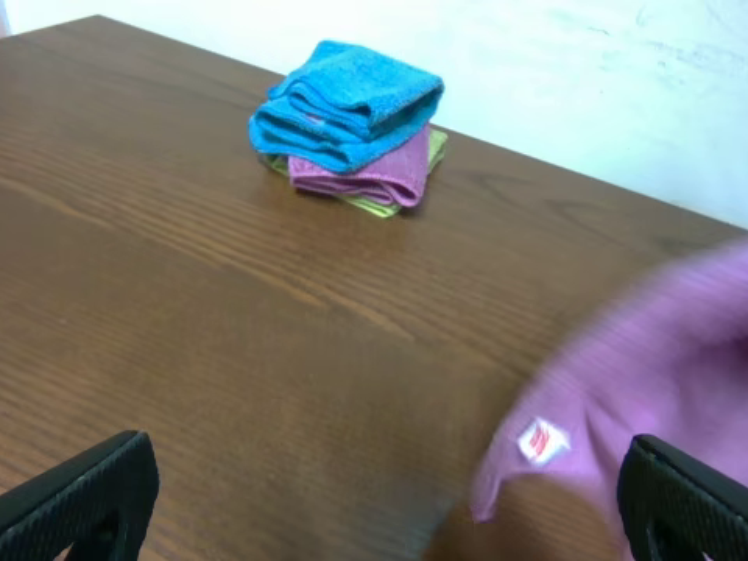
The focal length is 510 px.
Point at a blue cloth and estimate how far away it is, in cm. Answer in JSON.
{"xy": [354, 102], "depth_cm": 38.4}
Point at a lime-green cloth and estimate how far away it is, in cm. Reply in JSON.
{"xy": [275, 161], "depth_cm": 43.0}
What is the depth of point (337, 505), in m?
0.24
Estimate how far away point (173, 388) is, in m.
0.26
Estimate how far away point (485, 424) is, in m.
0.29
